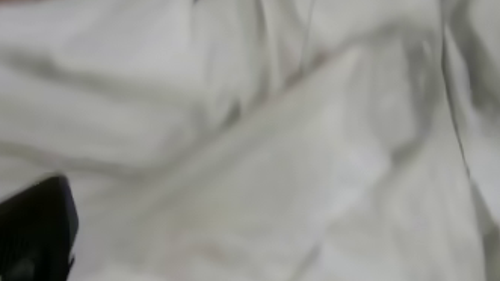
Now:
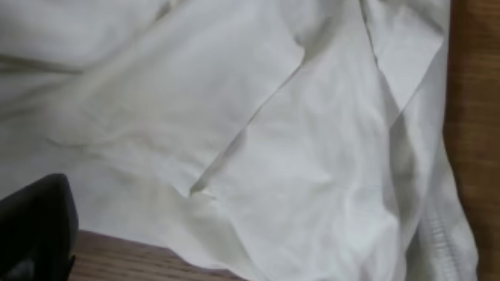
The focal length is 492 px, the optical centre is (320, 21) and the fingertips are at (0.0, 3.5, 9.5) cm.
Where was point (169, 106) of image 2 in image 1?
[238, 217]
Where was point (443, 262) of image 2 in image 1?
out of view
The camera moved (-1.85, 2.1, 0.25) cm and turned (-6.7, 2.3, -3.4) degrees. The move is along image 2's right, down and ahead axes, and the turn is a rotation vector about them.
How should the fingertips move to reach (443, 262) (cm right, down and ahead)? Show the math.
Match in image 1: out of view, so can't triangulate
Depth ≈ 23.9 cm
Right of the camera = (x - centre x) * depth / focal length = (443 - 320) * 23.9 / 492 = 6.0 cm
Down from the camera = (y - centre y) * depth / focal length = (262 - 21) * 23.9 / 492 = 11.7 cm
From the fingertips = (right, down, depth) - fingertips = (6.0, 11.7, 23.9) - (0.0, 3.5, 9.5) = (6.0, 8.2, 14.4) cm
Between the fingers? no
